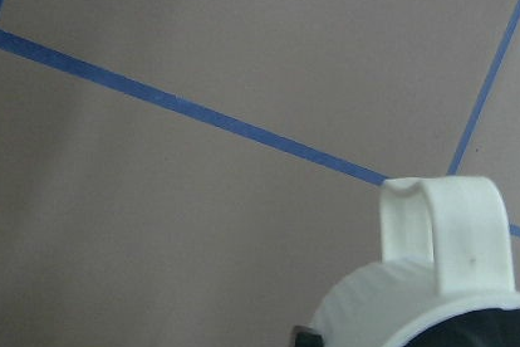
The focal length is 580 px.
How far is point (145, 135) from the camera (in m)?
0.375
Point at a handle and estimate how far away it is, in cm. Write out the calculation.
Pixel: (447, 221)
Endpoints: (443, 178), (449, 292)
Size in the image = √((449 − 443)² + (292 − 178)²) = 114 px
True size ≈ 3.0 cm
Distance from the camera = focal length × true size / size in the image = 580 × 3.0 / 114 = 15.3 cm
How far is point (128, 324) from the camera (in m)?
0.396
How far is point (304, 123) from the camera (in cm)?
43.5
